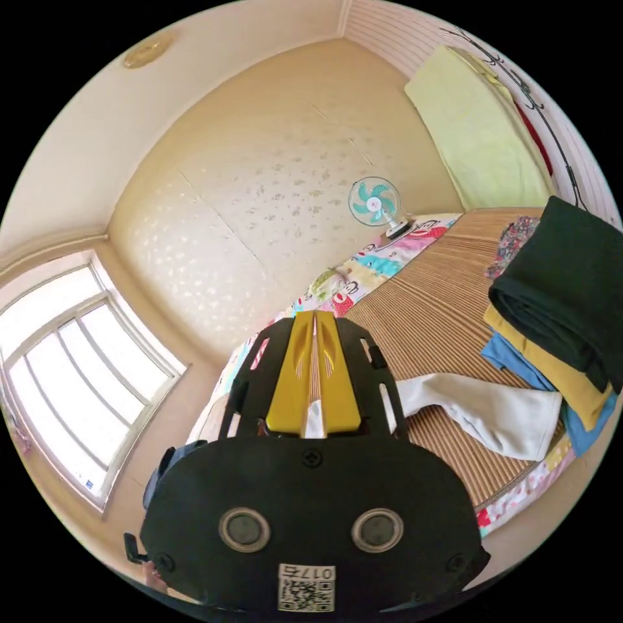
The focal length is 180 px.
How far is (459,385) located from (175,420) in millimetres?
2384

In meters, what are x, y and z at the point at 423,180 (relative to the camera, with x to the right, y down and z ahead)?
(1.223, -1.496, 1.392)

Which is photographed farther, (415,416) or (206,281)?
(206,281)

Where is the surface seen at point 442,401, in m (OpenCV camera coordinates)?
(0.323, 0.203, 0.348)

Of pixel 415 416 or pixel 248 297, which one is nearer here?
pixel 415 416

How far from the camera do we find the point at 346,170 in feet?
4.651

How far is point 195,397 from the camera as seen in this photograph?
1.793 m

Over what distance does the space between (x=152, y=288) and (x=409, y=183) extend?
3261mm

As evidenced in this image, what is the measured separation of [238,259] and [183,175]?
3.986ft

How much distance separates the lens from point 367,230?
1.658m

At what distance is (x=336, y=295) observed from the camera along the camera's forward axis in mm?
1358

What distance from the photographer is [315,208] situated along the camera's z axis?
1574mm

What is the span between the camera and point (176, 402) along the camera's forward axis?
5.240ft

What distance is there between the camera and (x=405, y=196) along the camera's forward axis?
1485 mm

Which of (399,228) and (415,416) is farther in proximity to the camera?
(399,228)

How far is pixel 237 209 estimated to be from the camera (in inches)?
60.48

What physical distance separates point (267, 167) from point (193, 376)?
2.478 m
